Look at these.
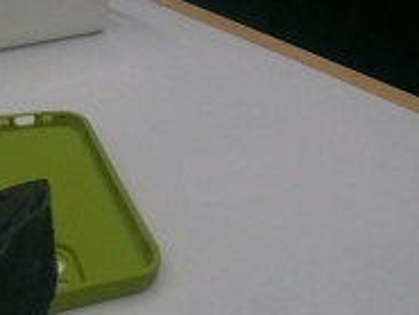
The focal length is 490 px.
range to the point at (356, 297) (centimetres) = 24.8
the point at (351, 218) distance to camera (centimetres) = 30.4
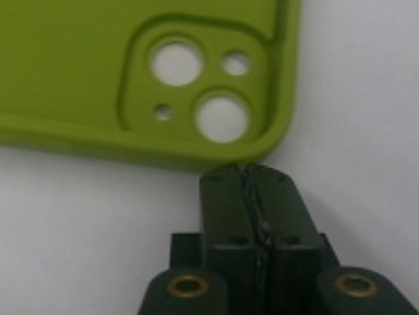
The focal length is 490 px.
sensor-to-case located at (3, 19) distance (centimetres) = 11.2
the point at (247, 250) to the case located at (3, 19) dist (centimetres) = 8.0
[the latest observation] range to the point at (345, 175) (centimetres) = 12.1
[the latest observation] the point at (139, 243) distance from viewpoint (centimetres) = 11.2
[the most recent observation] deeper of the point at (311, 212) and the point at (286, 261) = point at (311, 212)
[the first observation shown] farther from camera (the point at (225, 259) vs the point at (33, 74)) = point at (33, 74)
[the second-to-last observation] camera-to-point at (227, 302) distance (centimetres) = 23.0
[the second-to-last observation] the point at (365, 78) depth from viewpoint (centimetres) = 56.2
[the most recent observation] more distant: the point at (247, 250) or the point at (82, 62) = point at (82, 62)
